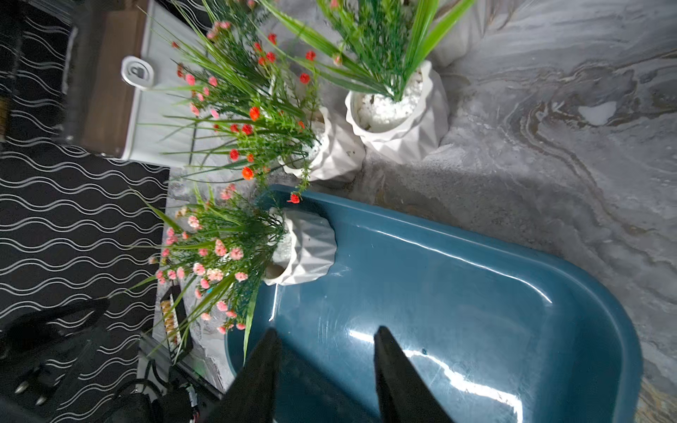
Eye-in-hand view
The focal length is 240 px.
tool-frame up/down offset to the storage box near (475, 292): Down 84 millimeters
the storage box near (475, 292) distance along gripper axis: 110 millimeters
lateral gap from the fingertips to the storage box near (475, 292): Right 141 millimeters
